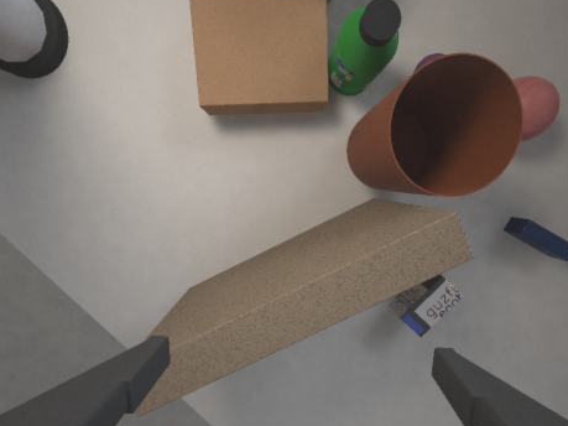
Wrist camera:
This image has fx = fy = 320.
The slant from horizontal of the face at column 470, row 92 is 90 deg.
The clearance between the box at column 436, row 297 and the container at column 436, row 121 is 10.8 cm.
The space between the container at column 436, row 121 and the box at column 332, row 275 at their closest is 0.9 cm.
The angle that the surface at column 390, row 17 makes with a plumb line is 90 deg.
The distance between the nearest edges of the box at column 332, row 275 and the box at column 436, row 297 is 8.0 cm.
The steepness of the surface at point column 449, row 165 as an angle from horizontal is 89 deg.
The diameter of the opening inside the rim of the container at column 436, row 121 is 9.5 cm.
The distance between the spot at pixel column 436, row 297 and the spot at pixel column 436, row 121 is 19.4 cm.
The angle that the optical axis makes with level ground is 85 deg.
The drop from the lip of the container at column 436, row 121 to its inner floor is 15.0 cm.
